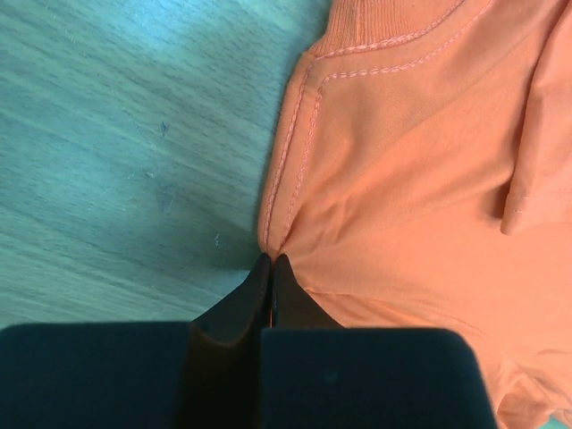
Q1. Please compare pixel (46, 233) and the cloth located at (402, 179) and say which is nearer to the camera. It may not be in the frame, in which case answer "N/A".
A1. Pixel (46, 233)

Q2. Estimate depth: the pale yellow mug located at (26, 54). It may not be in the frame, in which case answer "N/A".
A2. N/A

